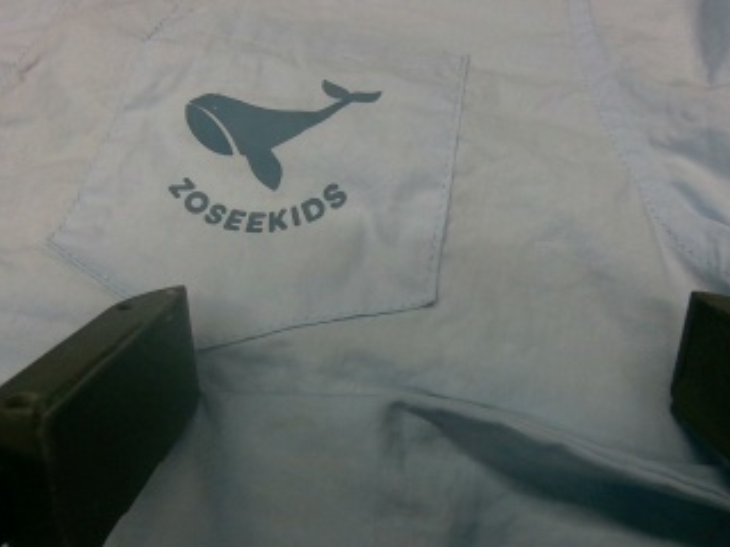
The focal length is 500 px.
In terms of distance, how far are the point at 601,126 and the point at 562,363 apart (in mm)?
67

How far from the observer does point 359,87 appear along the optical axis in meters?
0.132

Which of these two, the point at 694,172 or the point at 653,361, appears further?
the point at 694,172

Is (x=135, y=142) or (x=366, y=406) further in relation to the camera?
(x=135, y=142)

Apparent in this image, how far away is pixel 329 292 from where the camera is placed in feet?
0.348

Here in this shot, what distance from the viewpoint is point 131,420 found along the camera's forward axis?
0.223ft

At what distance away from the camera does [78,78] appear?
0.138 m

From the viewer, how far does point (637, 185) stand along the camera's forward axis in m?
0.116

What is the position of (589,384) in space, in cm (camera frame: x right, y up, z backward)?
(4.4, -2.2, -9.5)

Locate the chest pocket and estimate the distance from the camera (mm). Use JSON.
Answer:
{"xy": [272, 181], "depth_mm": 119}

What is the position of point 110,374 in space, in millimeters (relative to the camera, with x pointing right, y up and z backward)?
(-32, -13, -64)

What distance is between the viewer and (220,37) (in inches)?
5.64

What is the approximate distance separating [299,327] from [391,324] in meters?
0.019

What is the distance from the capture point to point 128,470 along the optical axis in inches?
2.67

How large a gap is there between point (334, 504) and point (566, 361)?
0.052 m

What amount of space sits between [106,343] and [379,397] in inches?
1.92

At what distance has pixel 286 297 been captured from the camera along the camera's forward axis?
106mm

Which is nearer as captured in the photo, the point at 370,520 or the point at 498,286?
the point at 370,520
